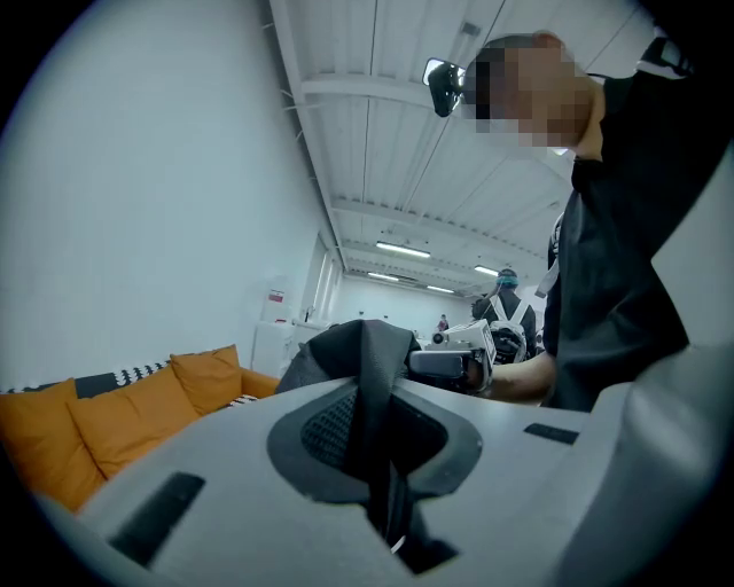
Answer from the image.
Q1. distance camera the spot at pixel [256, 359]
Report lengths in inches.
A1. approx. 51.8 inches

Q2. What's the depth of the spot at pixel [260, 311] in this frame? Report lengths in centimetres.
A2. approx. 143.7 centimetres

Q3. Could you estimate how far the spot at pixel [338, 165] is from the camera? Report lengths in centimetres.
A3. approx. 178.0 centimetres

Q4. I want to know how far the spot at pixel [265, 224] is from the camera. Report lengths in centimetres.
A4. approx. 126.2 centimetres

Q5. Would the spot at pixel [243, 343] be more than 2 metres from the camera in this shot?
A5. nope

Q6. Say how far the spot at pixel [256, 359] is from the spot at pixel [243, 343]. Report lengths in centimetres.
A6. approx. 20.8 centimetres

